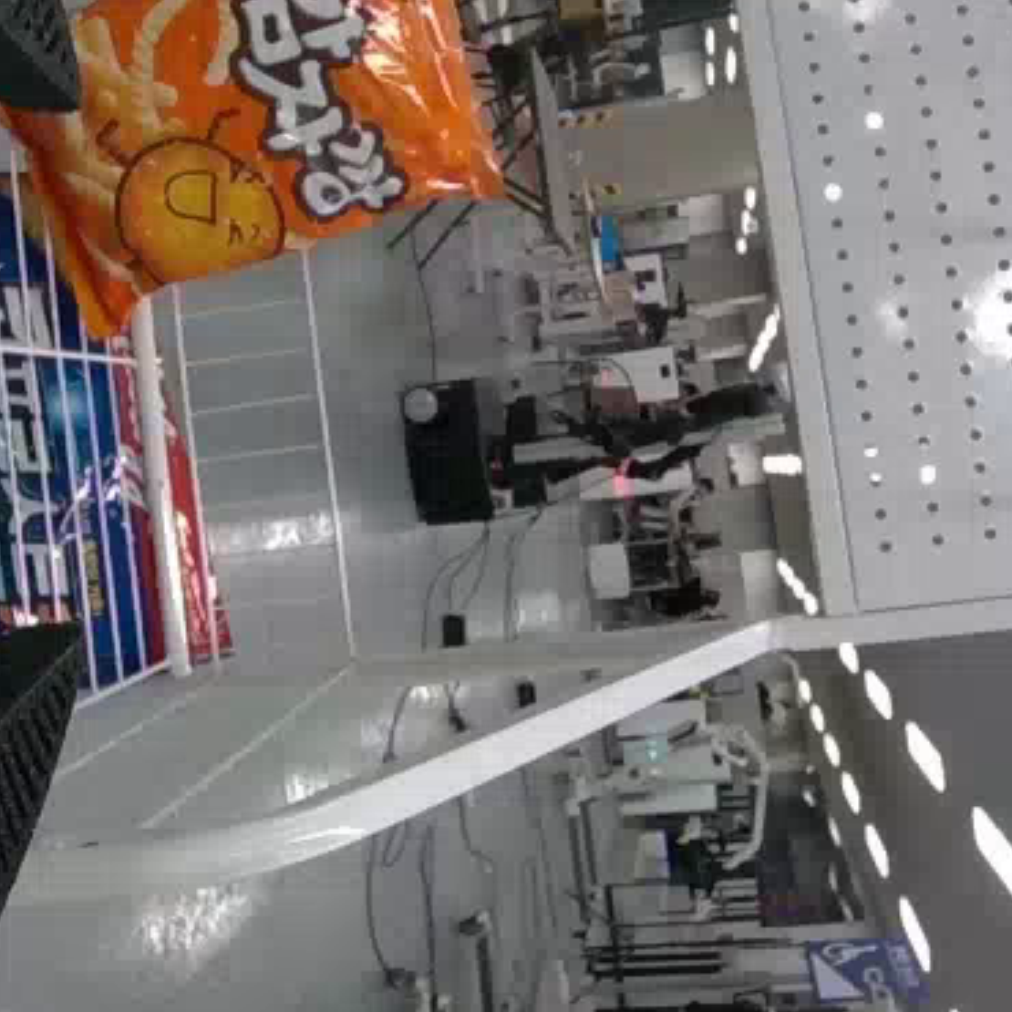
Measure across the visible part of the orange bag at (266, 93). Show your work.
Real size ≈ 21.6 cm
Edge pixels: (35, 177), (457, 25)
Size in the image = √((457 - 35)² + (177 - 25)²) = 449 px
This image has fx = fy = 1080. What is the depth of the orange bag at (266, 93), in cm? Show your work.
Distance = focal length × real size / size in the image = 1080 × 21.6 / 449 = 52.0 cm
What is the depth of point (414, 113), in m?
0.530
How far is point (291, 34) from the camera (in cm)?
50.0
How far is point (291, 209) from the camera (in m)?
0.526
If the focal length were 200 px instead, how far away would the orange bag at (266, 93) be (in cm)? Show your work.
Distance = focal length × real size / size in the image = 200 × 21.6 / 449 = 9.6 cm
